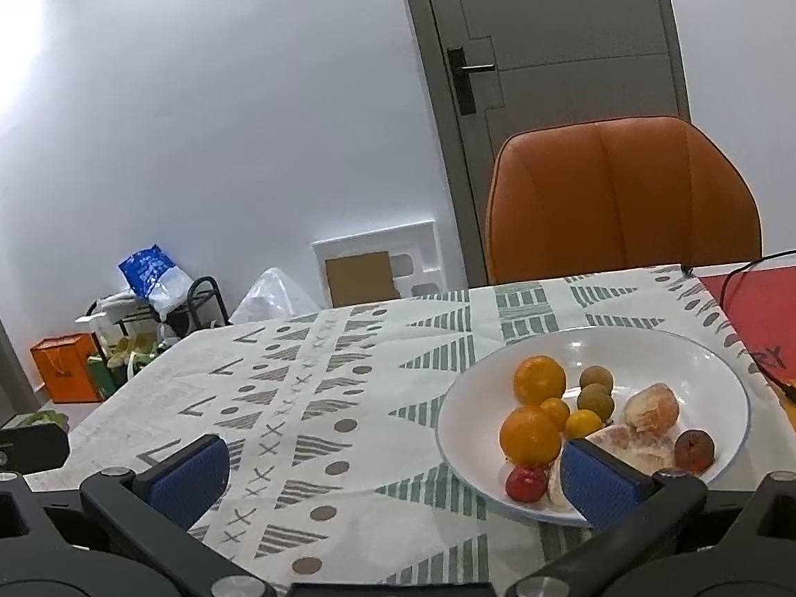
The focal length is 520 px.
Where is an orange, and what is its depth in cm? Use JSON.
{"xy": [529, 435], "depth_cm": 30.2}
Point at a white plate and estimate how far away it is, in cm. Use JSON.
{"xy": [710, 395], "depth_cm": 29.7}
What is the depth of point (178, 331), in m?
2.019
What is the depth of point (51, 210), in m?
2.070
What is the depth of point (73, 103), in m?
1.835
